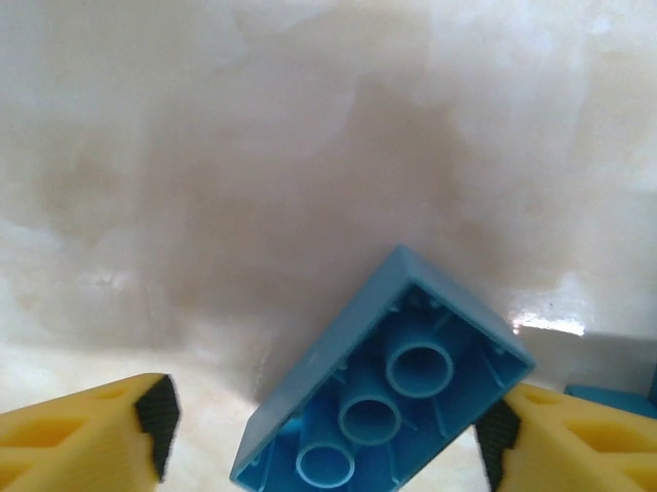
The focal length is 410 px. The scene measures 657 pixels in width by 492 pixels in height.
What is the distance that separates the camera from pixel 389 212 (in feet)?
0.304

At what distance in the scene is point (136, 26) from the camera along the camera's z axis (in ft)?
0.273

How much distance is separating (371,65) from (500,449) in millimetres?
83

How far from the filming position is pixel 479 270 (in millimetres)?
96

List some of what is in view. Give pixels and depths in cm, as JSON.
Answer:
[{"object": "upside-down blue brick", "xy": [400, 369], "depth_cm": 8.1}]

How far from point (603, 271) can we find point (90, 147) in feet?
0.402

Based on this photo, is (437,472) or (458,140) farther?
(437,472)

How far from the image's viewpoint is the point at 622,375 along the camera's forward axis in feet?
0.336

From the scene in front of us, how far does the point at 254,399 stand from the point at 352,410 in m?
0.037

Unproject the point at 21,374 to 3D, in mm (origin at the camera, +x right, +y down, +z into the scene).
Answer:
(-86, 36, 114)

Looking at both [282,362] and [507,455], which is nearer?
[507,455]

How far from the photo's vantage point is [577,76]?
0.081 metres

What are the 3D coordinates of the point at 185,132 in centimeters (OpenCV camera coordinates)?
(-3.0, -2.6, 9.0)

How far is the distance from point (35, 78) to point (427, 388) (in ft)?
0.349

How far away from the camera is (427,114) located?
85 mm

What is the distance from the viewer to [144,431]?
3.12 inches

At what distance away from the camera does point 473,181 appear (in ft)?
0.293
